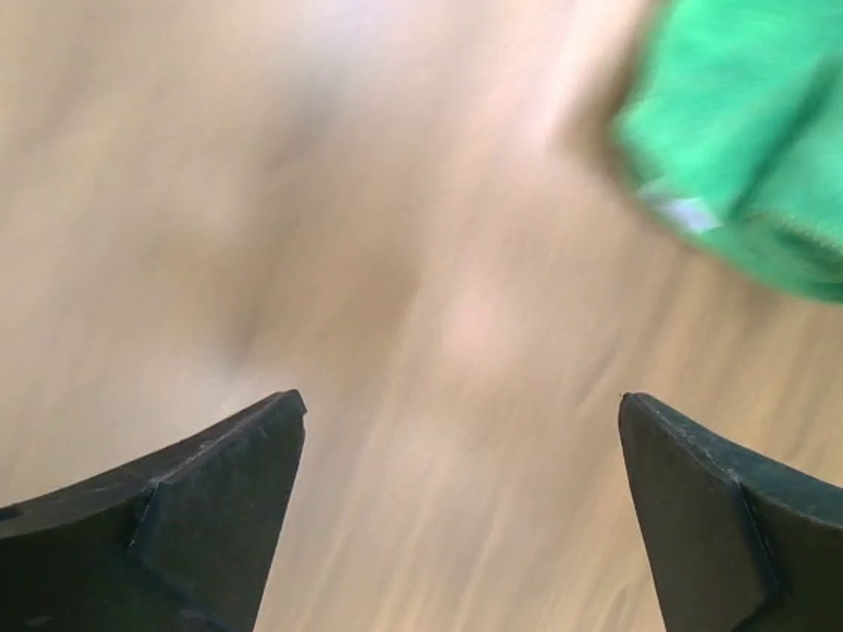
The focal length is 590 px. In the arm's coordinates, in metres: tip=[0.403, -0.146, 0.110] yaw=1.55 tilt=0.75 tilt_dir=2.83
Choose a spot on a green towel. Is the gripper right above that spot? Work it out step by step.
Green towel: at (789, 135)
Going straight down, the gripper lands at: (411, 341)
Error right in the image ≈ 0.168 m
Error up in the image ≈ 0.084 m
Image right, in the arm's axes = (cos(yaw), sin(yaw)) = (cos(1.55), sin(1.55)) = (0.021, 1.000)
Image up, in the arm's axes = (-sin(yaw), cos(yaw)) = (-1.000, 0.021)
Move = error right * image right + error up * image up = 0.168 * (0.021, 1.000) + 0.084 * (-1.000, 0.021) = (-0.080, 0.170) m
Target = tip + move = (0.403, -0.146) + (-0.080, 0.170) = (0.323, 0.024) m
Length of the move = sqrt((-0.080)^2 + 0.170^2) = 0.188 m
Lined up (within 0.02 m)? 0.188 >= 0.02, so no
